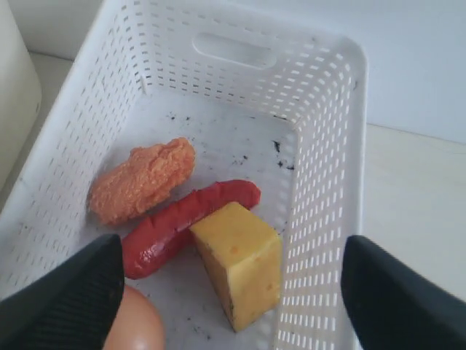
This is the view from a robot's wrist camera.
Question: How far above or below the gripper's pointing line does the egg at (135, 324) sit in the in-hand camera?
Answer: Roughly 2.3in down.

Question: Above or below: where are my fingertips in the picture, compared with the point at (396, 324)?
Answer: In the picture, the fingertips are above the point at (396, 324).

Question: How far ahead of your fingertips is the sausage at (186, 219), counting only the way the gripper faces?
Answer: It's 3.3in.

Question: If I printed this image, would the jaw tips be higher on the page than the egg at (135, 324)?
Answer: Yes.

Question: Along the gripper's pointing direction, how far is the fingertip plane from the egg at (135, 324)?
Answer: Still 1.3in.

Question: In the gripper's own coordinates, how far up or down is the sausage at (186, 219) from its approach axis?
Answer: It's 1.2in down.

